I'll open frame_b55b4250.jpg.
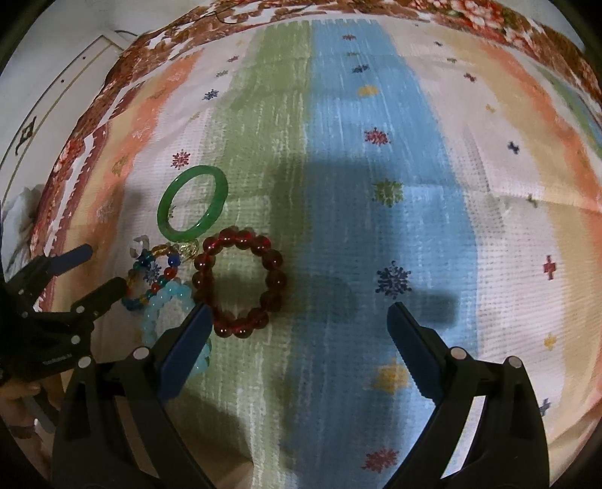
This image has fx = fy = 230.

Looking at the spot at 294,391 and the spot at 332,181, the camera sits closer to the spot at 294,391.
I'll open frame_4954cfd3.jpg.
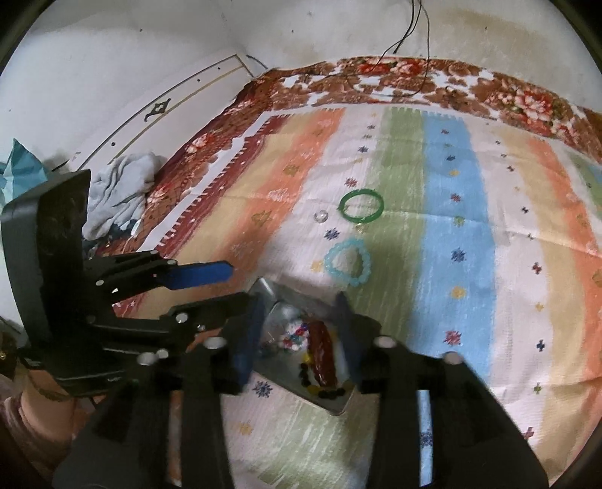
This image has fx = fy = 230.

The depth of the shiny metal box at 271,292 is 10.4in.
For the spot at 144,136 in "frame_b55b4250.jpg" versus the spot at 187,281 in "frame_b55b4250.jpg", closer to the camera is the spot at 187,281 in "frame_b55b4250.jpg".
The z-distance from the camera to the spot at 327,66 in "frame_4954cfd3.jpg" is 32.4in.
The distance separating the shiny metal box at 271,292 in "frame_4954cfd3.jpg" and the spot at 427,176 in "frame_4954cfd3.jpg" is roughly 13.3in.
